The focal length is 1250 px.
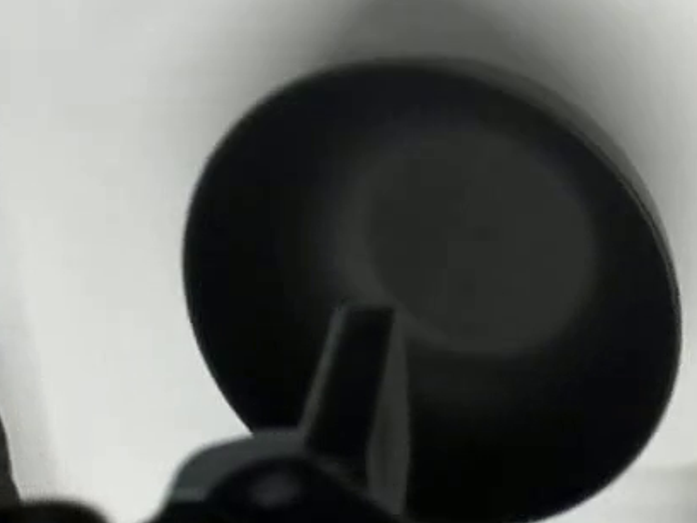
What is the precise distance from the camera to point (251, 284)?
0.46 meters

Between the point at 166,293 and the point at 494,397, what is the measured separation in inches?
5.56

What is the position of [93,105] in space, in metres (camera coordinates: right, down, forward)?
(-0.093, -0.058, 0.491)

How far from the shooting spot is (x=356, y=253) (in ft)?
1.54

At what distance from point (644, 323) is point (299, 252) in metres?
0.13

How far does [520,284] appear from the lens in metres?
0.46

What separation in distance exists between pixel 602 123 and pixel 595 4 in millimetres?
42

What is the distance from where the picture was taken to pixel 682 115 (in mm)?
426

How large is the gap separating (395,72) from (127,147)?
132 mm

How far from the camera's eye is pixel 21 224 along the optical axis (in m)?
0.52

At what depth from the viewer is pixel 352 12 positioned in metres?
0.45

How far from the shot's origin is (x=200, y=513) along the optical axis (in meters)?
0.12

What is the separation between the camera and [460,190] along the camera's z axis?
44.9cm

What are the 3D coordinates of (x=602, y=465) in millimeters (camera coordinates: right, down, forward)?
(89, 72, 430)

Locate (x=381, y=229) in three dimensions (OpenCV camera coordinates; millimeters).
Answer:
(13, -12, 464)

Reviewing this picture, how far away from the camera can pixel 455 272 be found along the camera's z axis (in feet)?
1.52

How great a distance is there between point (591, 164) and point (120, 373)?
226 mm
